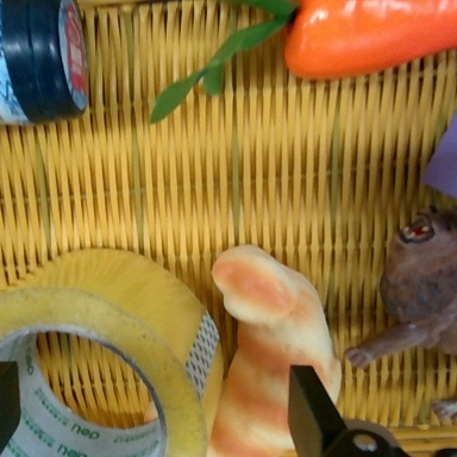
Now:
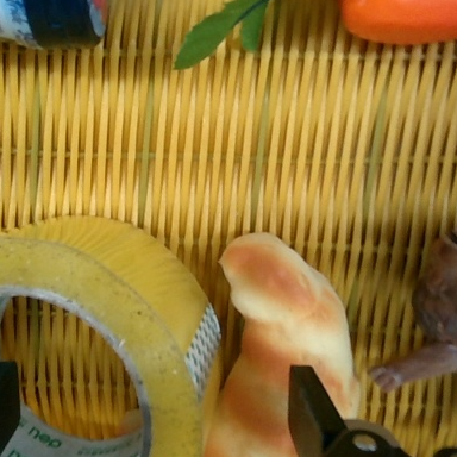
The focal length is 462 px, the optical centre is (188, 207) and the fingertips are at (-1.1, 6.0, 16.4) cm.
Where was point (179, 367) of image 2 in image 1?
[180, 374]
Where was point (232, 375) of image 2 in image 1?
[233, 366]
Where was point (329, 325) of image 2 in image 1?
[306, 320]
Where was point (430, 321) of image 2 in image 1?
[392, 307]
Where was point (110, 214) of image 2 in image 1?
[114, 244]
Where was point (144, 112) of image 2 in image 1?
[131, 155]
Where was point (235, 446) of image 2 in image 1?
[240, 424]
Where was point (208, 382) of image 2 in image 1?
[208, 380]
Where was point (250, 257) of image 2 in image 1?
[234, 270]
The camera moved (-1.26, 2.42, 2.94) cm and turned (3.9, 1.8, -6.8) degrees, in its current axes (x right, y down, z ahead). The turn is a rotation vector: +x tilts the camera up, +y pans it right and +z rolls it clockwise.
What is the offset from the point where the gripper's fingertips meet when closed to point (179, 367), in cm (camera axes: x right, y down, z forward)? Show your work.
In image 1: (180, 374)
Lens distortion: small
With the camera's turn undone = (180, 374) rotated by (-3.9, -1.8, 6.8) degrees = (143, 408)
Disparity in y = 408 - 367 = 41 px
Pixels from centre = 408 - 207 = 201 px
Depth = (focal length × move down - pixels from centre × move ahead) / disparity = (462 × 2.42 - 201 × 2.94) / 41 = (1118.04 - 590.94) / 41 = 527.1 / 41 = 12.9 cm
Right of the camera = (x - centre x) × depth / focal length = (179 - 188) × 12.9 / 462 = -0.3 cm
Down from the camera = (y - centre y) × depth / focal length = (367 - 207) × 12.9 / 462 = 4.5 cm
From the fingertips = (right, down, depth) - fingertips = (-0.3, 4.5, 12.9) - (-1.1, 6.0, 16.4) = (0.8, -1.5, -3.5) cm
Between the fingers? no
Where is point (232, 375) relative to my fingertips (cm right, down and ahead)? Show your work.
In image 1: (233, 366)
Lens distortion: small
With the camera's turn undone = (233, 366) rotated by (-3.9, -1.8, 6.8) degrees = (198, 405)
Disparity in x = 198 - 232 = -34 px
Pixels from centre = 198 - 188 = 10 px
Depth = (focal length × move right - pixels from centre × move ahead) / disparity = (462 × (-1.26) - 10 × 2.94) / (-34) = (-582.12 - 29.4) / (-34) = -611.52 / (-34) = 18.0 cm
Right of the camera = (x - centre x) × depth / focal length = (232 - 188) × 18.0 / 462 = 1.7 cm
Down from the camera = (y - centre y) × depth / focal length = (375 - 207) × 18.0 / 462 = 6.5 cm
From the fingertips = (right, down, depth) - fingertips = (1.7, 6.5, 18.0) - (-1.1, 6.0, 16.4) = (2.8, 0.5, 1.6) cm
Between the fingers? no
